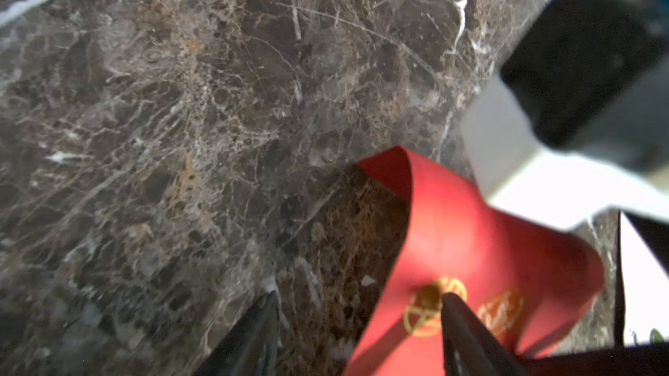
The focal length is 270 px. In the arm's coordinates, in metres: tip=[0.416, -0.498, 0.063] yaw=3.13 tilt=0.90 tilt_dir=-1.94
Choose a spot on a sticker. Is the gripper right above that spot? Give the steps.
Sticker: at (425, 305)
Spot straight below the gripper: (319, 292)
Error right in the picture ≈ 0.025 m
Error up in the picture ≈ -0.001 m
Picture right, in the arm's axes = (cos(yaw), sin(yaw)) = (cos(3.13), sin(3.13)) = (-1.000, 0.012)
Picture up, in the arm's axes = (-sin(yaw), cos(yaw)) = (-0.012, -1.000)
Move = error right × picture right + error up × picture up = 0.025 × (-1.000, 0.012) + (-0.001) × (-0.012, -1.000) = (-0.025, 0.001) m
Goal = tip + move = (0.416, -0.498) + (-0.025, 0.001) = (0.391, -0.497) m
Distance to move = √((-0.025)² + 0.001²) = 0.025 m
Lined up (within 0.02 m)? 0.025 ≥ 0.02, so no
